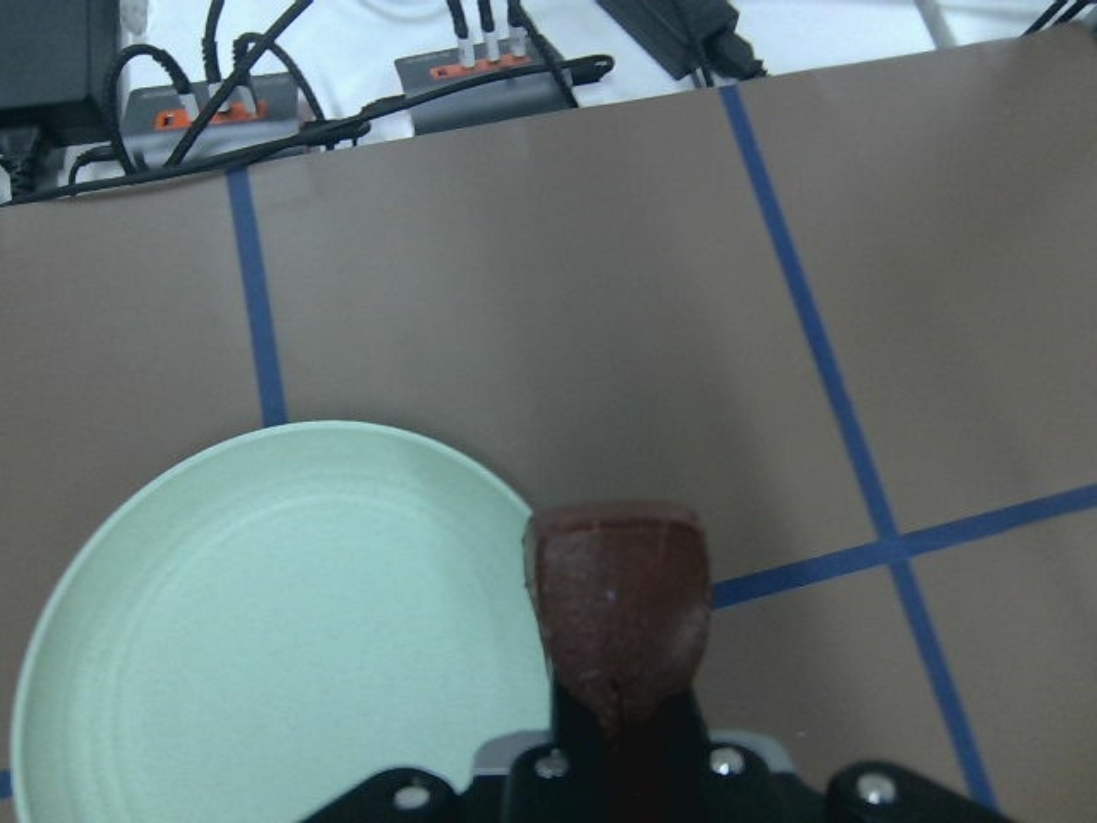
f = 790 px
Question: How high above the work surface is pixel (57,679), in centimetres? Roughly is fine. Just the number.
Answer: 2

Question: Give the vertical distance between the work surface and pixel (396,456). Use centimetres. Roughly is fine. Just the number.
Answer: 2

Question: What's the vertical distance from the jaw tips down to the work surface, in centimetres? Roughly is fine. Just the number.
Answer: 16

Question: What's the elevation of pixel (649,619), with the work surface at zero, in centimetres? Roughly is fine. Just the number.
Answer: 18

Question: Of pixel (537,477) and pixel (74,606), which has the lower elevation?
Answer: pixel (537,477)

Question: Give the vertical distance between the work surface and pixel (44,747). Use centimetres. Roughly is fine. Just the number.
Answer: 2

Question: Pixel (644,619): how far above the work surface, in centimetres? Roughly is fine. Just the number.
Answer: 18

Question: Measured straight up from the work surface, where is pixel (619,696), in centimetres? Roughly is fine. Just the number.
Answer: 18

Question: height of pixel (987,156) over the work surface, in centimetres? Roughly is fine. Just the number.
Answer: 0

